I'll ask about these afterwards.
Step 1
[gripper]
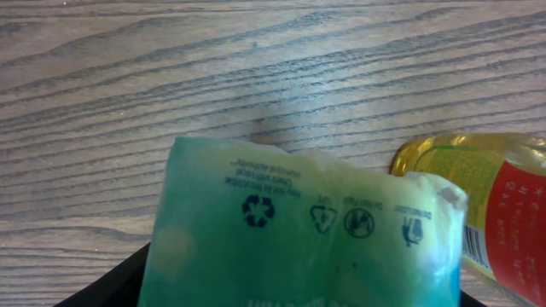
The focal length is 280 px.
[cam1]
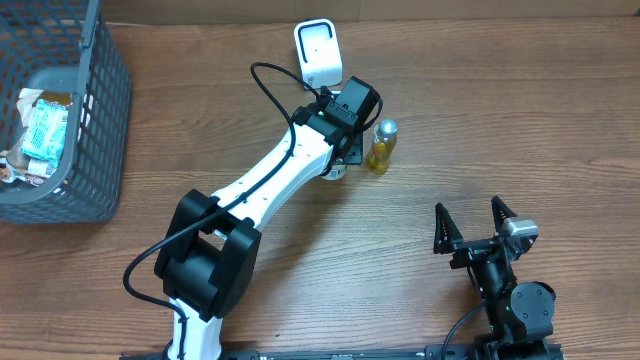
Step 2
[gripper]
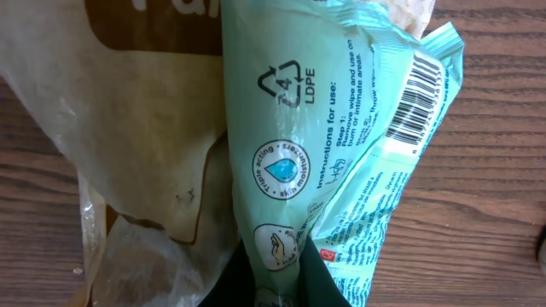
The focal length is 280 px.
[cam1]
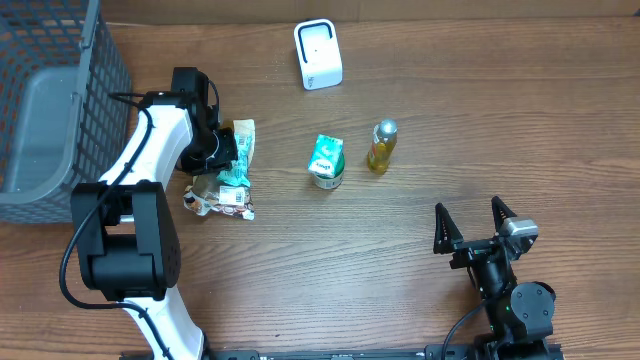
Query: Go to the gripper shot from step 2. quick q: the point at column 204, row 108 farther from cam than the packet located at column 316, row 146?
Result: Yes
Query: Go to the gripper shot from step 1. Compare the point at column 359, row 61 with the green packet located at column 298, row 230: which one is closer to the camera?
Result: The green packet located at column 298, row 230
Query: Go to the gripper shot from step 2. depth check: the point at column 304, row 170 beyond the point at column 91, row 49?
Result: No
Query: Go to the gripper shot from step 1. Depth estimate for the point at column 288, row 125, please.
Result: 17.0 centimetres
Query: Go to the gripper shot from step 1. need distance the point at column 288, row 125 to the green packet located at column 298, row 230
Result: 12.0 centimetres
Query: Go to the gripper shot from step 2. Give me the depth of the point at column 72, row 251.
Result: 12.8 centimetres
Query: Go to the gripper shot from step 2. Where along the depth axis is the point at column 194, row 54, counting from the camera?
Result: 10.6 centimetres
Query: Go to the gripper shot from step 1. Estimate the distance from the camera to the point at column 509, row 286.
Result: 9.2 centimetres
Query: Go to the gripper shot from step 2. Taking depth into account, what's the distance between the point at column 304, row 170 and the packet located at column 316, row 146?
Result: 0.7 centimetres
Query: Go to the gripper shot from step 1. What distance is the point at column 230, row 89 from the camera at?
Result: 16.7 centimetres
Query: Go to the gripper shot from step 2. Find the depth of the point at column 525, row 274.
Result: 18.2 centimetres
